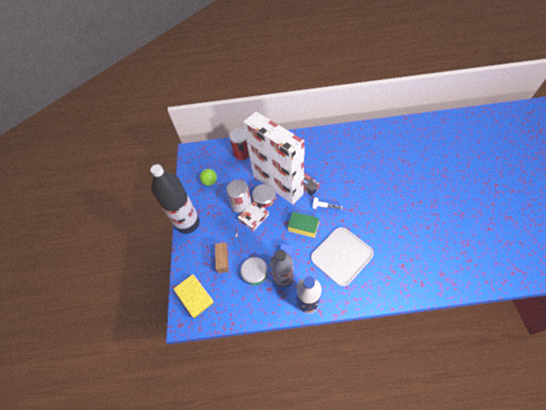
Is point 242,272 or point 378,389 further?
point 378,389

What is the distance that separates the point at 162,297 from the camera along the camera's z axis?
6.295 feet

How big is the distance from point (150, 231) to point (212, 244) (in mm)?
1181

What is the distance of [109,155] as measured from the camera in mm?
2539

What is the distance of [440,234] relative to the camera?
1.100m

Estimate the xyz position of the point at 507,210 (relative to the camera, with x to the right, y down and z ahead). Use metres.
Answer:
(0.798, 0.019, 1.130)

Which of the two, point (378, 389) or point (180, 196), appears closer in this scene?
point (180, 196)

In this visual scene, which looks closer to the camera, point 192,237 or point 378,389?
point 192,237

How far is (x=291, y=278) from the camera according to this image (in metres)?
1.008

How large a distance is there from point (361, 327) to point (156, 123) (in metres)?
2.143

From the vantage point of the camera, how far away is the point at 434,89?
1407 mm

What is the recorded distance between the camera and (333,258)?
3.534ft

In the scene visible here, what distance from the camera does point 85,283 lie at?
78.66 inches

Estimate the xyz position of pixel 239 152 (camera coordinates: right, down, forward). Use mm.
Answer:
(-130, -203, 1282)

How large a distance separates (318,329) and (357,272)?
86.1 cm

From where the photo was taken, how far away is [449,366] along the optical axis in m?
1.638

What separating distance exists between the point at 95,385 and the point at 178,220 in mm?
1219
